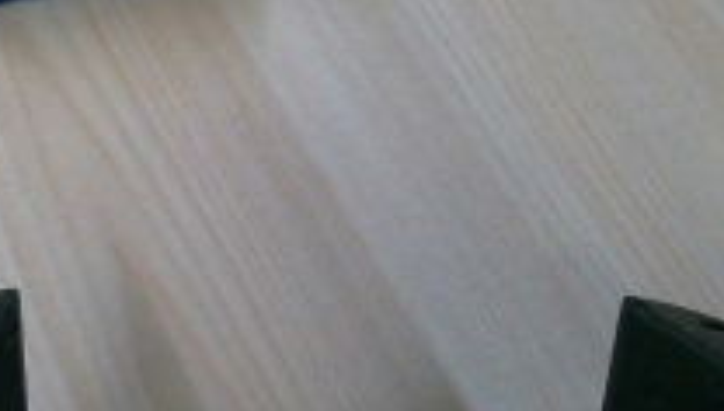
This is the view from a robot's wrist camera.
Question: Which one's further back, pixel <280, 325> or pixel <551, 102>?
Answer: pixel <551, 102>

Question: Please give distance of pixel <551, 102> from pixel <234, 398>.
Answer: around 81 mm

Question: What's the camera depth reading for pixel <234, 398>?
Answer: around 125 mm

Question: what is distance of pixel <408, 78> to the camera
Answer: around 150 mm

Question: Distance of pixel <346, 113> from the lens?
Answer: around 146 mm

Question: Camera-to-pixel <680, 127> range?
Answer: around 153 mm

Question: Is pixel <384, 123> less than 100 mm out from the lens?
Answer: no

